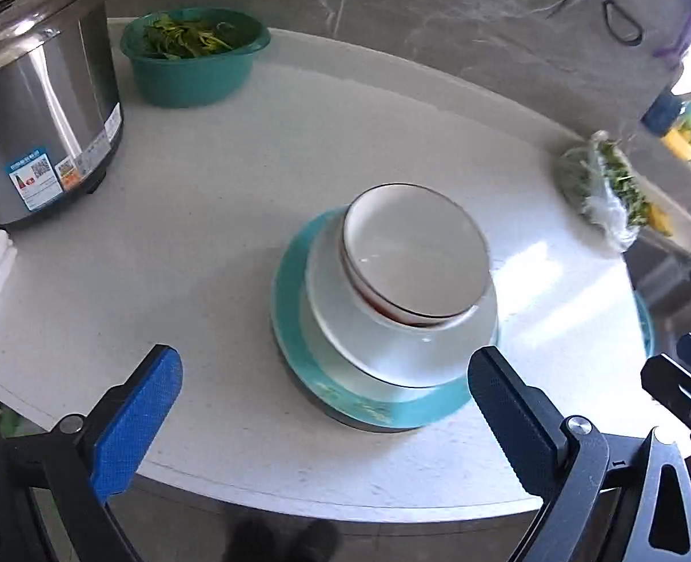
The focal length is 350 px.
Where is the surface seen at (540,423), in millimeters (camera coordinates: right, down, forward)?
(48, 36, 73)

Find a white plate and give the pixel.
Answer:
(392,351)

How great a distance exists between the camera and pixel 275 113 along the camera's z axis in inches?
16.09

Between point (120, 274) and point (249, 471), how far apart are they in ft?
0.667

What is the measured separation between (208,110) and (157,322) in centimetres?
27.9

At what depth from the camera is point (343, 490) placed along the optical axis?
0.245 metres

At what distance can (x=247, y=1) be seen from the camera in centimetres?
36.7

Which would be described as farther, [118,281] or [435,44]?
[435,44]

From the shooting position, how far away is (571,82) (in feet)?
1.440

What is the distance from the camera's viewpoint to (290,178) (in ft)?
1.219

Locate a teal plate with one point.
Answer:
[295,340]

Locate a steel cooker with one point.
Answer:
(20, 112)

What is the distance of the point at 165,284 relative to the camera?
285 millimetres

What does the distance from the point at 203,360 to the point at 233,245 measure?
11.2cm

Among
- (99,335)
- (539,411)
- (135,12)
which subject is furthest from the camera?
(135,12)

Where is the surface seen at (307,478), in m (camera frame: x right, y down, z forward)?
(-0.027, 0.153, 0.244)

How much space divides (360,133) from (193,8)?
309 millimetres

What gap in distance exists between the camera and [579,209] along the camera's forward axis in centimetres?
47.3

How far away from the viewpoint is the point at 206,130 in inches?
14.77

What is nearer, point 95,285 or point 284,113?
point 95,285

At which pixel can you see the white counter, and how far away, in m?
(198,203), 0.331 m
